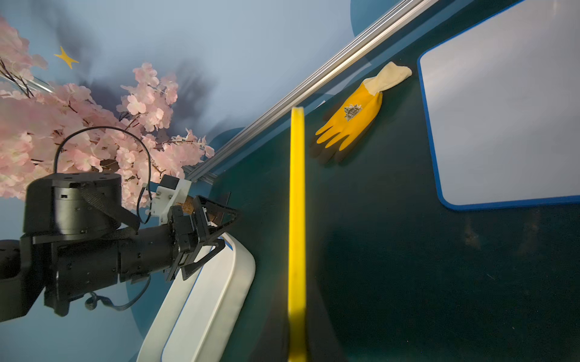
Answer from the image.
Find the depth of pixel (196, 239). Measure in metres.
The camera is 0.264 metres from pixel (196, 239).
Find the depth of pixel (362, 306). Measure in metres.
The camera is 0.274 metres from pixel (362, 306).
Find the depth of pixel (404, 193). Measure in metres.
The camera is 0.304 metres from pixel (404, 193).
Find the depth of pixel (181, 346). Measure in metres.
The camera is 0.509 metres from pixel (181, 346).
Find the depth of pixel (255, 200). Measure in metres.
The camera is 0.587 metres from pixel (255, 200).
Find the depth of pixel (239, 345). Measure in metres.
The camera is 0.388 metres from pixel (239, 345).
